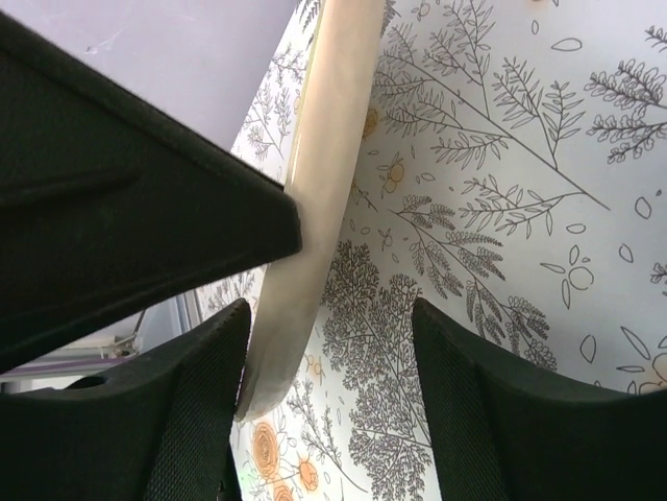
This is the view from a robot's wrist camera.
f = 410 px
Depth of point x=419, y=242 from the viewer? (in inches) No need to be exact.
About 8 in.
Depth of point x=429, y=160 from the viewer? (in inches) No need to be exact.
About 8 in.
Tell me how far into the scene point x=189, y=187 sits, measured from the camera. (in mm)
About 74 mm.
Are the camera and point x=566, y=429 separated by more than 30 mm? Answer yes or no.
Yes.
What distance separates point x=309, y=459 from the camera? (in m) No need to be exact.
About 0.26 m.
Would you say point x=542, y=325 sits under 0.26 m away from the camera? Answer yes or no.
Yes.
